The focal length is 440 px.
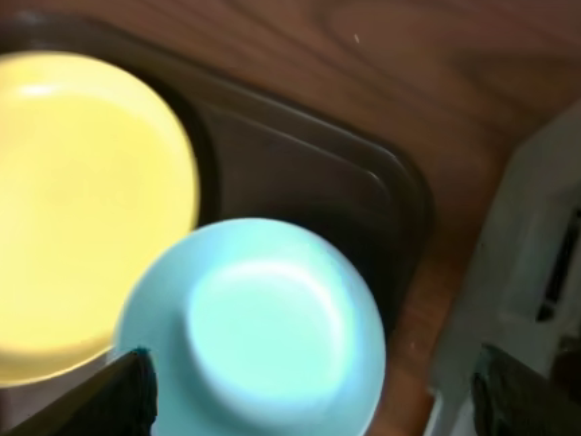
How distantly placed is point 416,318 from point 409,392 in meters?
0.038

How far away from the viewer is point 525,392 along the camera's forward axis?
0.239 feet

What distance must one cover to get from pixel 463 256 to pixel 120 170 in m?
0.200

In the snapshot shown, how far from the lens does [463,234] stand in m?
0.243

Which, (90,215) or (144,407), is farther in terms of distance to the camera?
(90,215)

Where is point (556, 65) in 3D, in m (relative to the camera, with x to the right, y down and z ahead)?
(0.169, -0.097, 0.271)

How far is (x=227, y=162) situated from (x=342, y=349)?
0.408 ft

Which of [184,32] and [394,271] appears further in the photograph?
[184,32]

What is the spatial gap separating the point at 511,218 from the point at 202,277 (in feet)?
0.501

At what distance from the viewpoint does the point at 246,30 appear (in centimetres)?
28.2

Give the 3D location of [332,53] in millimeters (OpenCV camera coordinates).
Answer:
(27, -104, 276)

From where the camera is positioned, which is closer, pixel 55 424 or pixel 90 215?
pixel 55 424

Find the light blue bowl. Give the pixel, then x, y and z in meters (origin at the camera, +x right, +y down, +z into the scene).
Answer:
[262,327], at (-0.014, 0.056, 0.224)

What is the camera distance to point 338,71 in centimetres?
27.2

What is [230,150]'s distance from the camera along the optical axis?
260mm

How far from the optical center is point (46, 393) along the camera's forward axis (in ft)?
0.743

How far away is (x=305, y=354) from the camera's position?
220mm

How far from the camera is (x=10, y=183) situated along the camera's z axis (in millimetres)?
255
